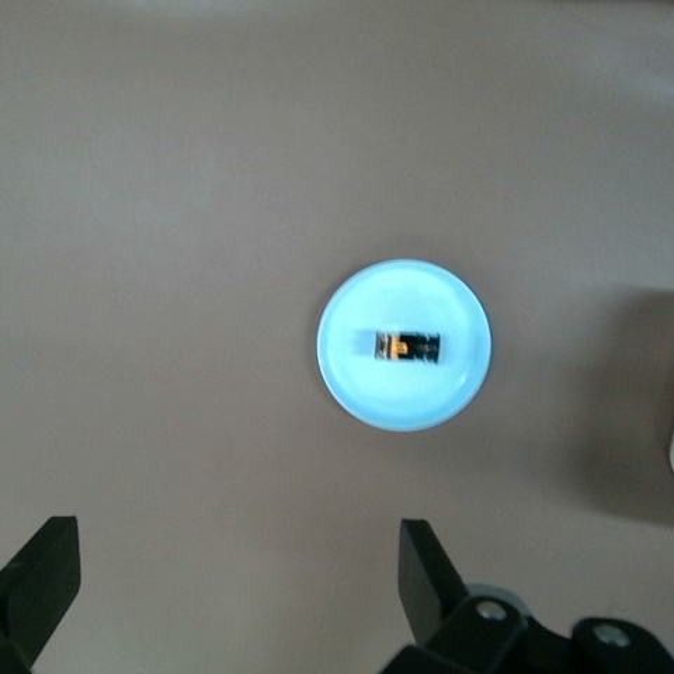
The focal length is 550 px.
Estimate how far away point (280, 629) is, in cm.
66.9
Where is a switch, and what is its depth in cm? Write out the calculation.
Pixel: (406, 346)
Opposite edges: (375, 344), (438, 349)
Apparent size = sqrt((438 - 375)**2 + (349 - 344)**2) = 63 px
Actual size ~ 6.6 cm
Distance from the camera = focal length * actual size / apparent size = 550 * 6.6 / 63 = 57.6 cm
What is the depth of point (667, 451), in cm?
59.7
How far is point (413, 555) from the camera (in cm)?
13.6
